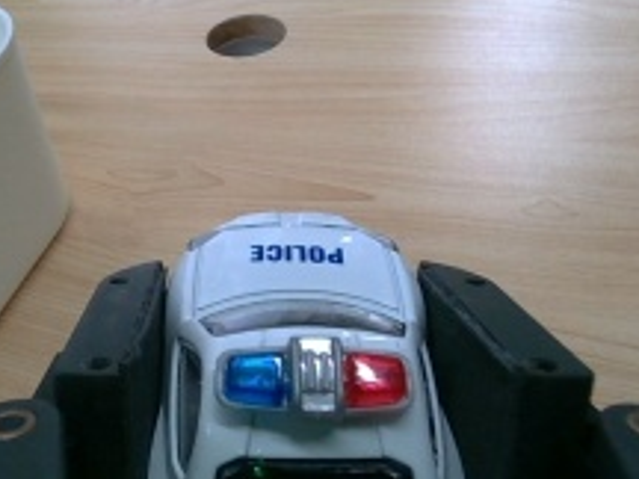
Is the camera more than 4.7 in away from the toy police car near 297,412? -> No.
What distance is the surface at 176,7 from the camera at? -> 17.1 in.
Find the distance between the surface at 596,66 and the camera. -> 14.1 in.
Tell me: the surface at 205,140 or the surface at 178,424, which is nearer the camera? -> The surface at 178,424.
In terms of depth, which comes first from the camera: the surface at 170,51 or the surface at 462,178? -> The surface at 462,178.
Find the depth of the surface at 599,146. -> 12.4 in.
